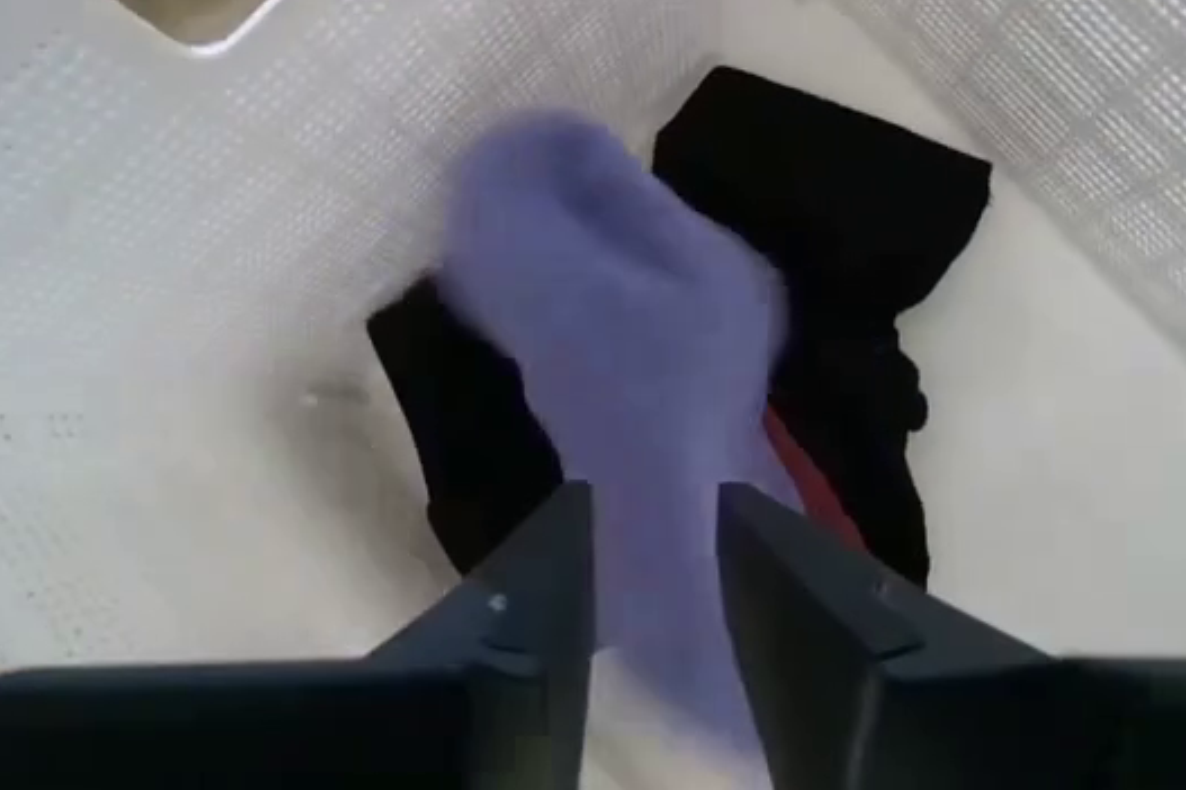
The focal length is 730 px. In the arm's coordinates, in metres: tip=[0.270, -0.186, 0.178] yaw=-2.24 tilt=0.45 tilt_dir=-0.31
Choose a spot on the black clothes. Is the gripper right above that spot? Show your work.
Black clothes: at (856, 194)
Spot straight below the gripper: (704, 457)
Gap right in the picture: about 0.055 m
Gap up in the picture: about 0.097 m
Picture right, in the arm's axes = (cos(yaw), sin(yaw)) = (cos(-2.24), sin(-2.24)) = (-0.620, -0.784)
Picture up, in the arm's axes = (-sin(yaw), cos(yaw)) = (0.784, -0.620)
Move = gap right * picture right + gap up * picture up = 0.055 * (-0.620, -0.784) + 0.097 * (0.784, -0.620) = (0.042, -0.103) m
New position = tip + move = (0.270, -0.186) + (0.042, -0.103) = (0.312, -0.289) m
Distance to move = sqrt(0.042^2 + (-0.103)^2) = 0.111 m
Lined up (within 0.02 m)? 0.111 >= 0.02, so no
